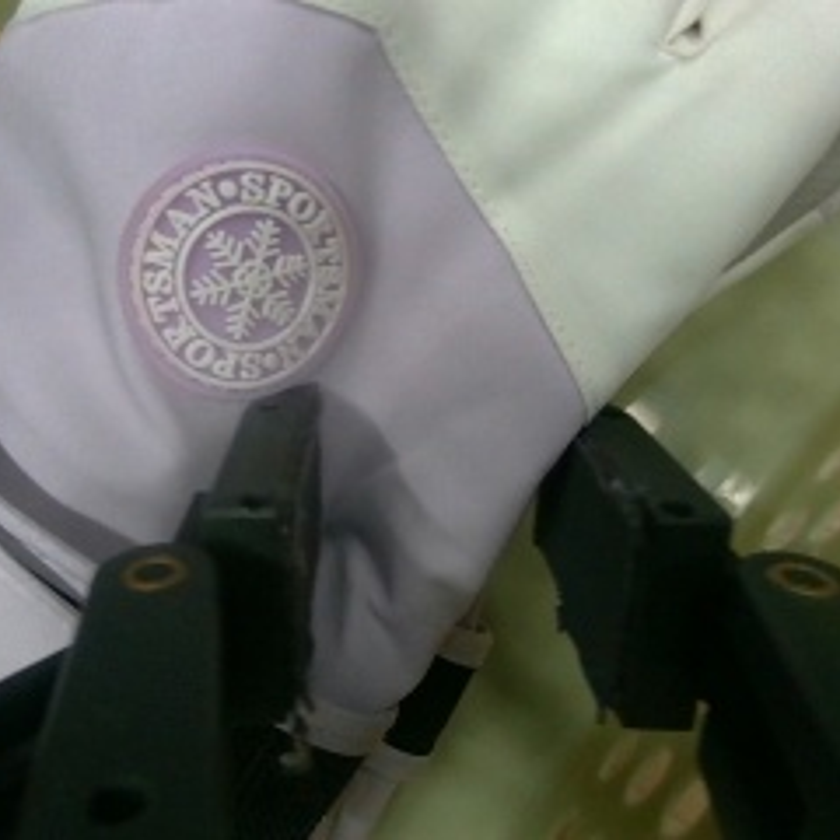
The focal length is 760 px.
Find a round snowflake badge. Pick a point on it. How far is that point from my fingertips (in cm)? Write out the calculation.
Where the fingertips would meet: pixel (415, 478), depth ≈ 11.2 cm
Round snowflake badge: pixel (236, 236), depth ≈ 8.5 cm
Forward = object depth - fingertip depth = 8.5 - 11.2 = -2.7 cm
Right of the fingertips ≈ -2.2 cm
Down from the fingertips ≈ -2.9 cm
Total distance = √(forward² + right² + down²) = √((-2.7)² + (-2.2)² + (-2.9)²) = 4.5 cm
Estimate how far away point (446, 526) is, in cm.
9.5
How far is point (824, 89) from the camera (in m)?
0.083
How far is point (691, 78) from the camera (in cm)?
8.2
